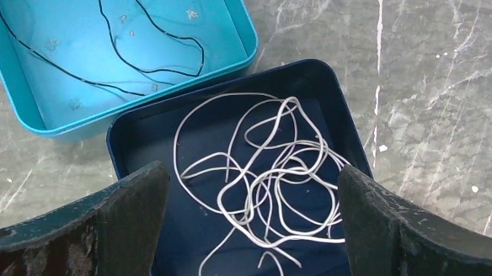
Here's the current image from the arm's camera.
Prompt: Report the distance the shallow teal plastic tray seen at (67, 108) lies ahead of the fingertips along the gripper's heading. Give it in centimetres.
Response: Around 12.0 centimetres.

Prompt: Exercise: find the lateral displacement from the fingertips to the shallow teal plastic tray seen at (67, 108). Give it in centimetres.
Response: Left by 16.2 centimetres.

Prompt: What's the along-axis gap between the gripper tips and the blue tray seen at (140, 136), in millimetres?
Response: Around 108 millimetres.

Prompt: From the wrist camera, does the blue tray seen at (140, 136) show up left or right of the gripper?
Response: Left.

